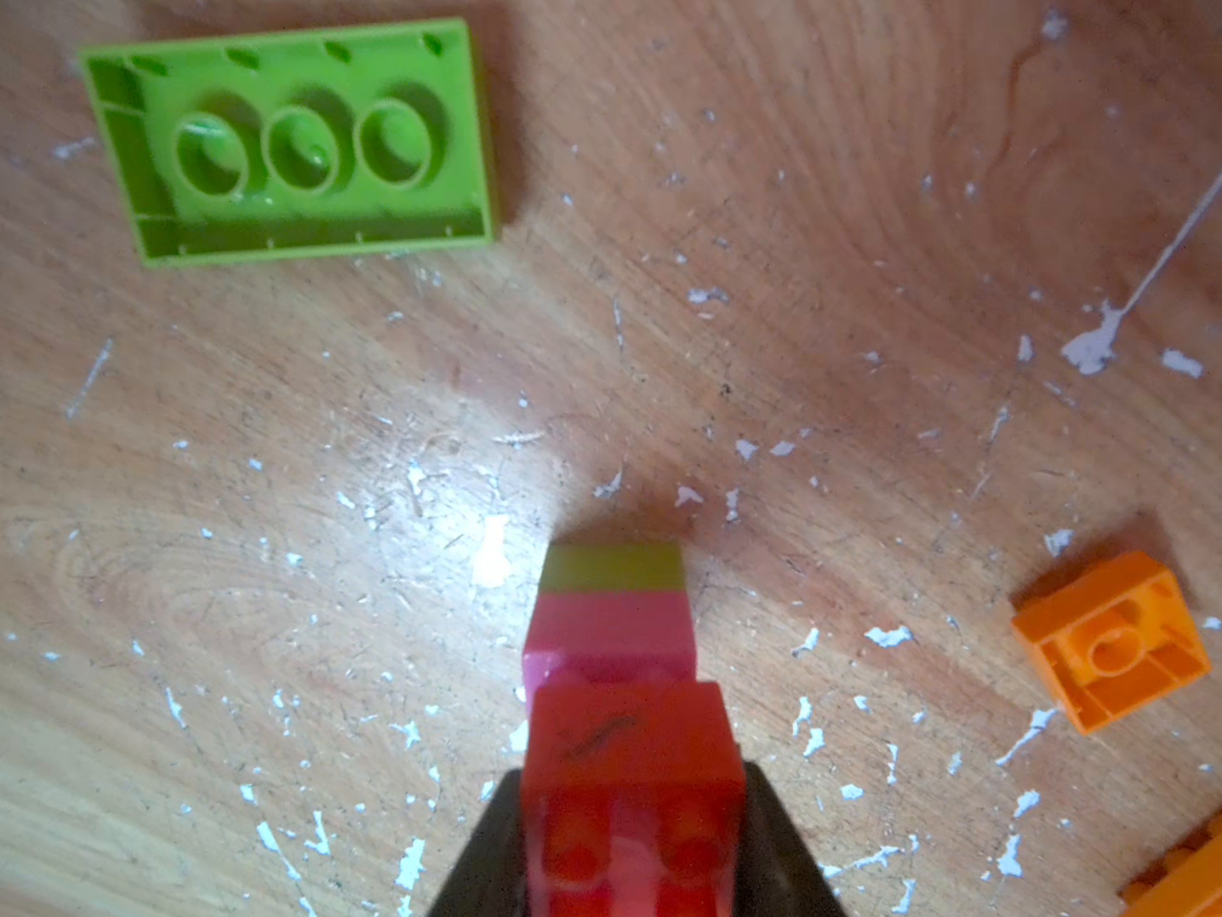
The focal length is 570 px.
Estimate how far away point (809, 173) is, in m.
0.112
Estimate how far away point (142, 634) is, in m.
0.148
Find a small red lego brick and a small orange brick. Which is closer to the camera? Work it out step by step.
Small red lego brick: pixel (635, 772), depth ~ 7.9 cm
Small orange brick: pixel (1111, 638), depth ~ 13.2 cm
Compare the depths: 7.9 < 13.2
Closer: small red lego brick
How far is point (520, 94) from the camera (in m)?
0.108
